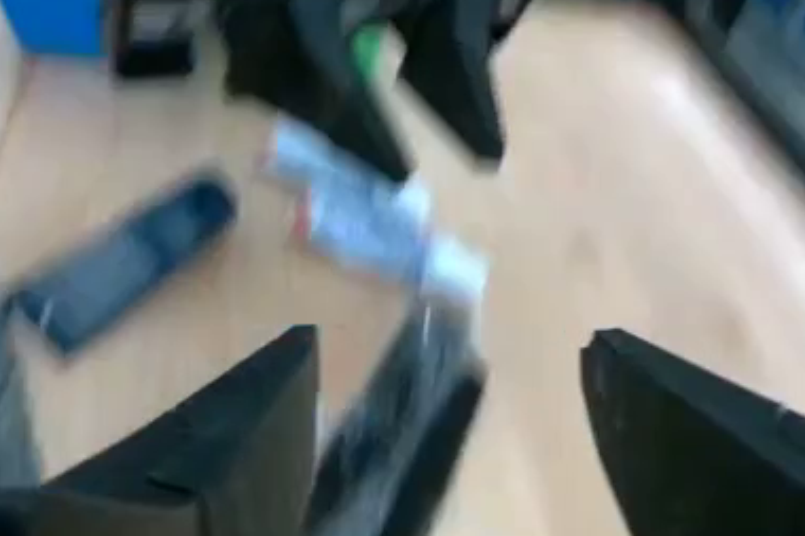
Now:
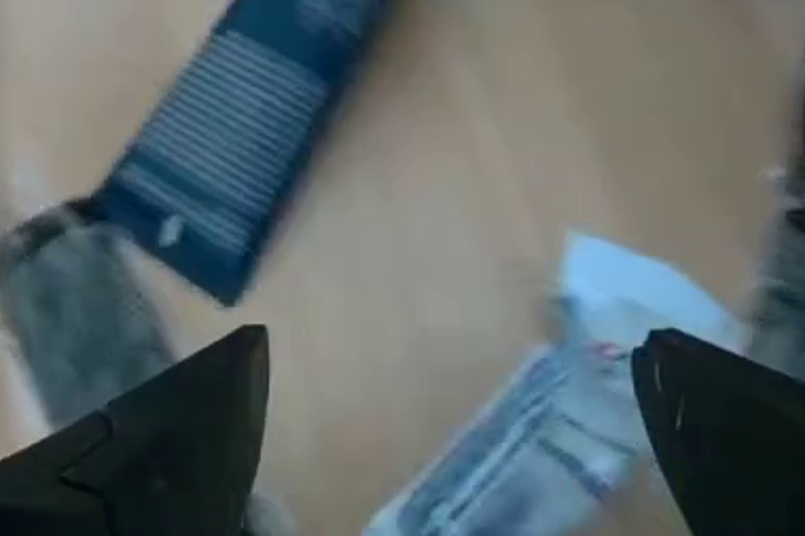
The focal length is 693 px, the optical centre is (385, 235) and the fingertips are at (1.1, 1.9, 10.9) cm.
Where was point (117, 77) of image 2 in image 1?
[44, 231]
